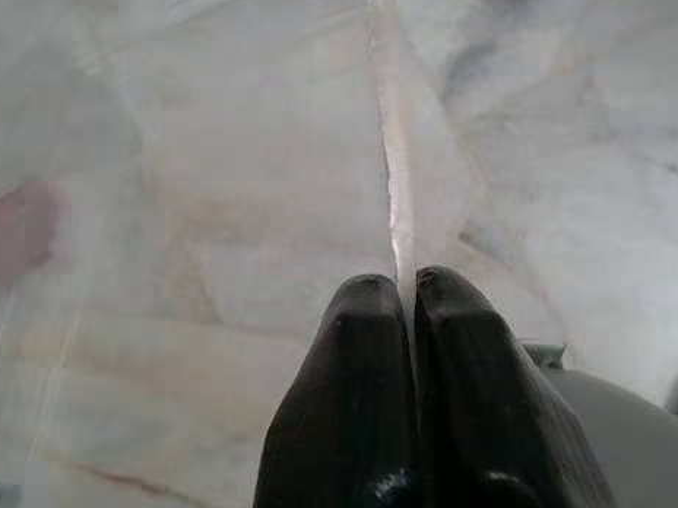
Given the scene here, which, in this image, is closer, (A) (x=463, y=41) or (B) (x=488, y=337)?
(B) (x=488, y=337)

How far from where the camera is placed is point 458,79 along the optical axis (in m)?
0.653

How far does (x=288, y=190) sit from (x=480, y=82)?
24.4cm

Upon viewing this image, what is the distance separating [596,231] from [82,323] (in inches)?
23.24

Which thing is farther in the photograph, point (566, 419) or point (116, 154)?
point (116, 154)

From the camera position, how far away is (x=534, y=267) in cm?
62.4

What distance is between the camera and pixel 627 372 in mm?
602

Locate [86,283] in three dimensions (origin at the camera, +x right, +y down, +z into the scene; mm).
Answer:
(-297, 35, 709)

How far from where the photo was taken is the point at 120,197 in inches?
28.30

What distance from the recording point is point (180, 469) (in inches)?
26.57

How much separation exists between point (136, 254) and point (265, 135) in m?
0.209

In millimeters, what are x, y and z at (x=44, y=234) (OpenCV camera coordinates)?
(-352, -24, 721)

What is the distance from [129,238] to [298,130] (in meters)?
0.241

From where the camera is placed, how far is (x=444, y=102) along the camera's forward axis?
2.143 ft

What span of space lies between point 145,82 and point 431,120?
350 mm

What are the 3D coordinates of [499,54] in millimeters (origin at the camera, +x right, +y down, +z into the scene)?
(177, -222, 649)

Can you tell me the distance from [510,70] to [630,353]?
1.076 feet

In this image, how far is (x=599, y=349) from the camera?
60.7cm

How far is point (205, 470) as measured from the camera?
66.9cm

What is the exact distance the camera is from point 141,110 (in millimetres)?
717

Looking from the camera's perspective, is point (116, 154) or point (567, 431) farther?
point (116, 154)
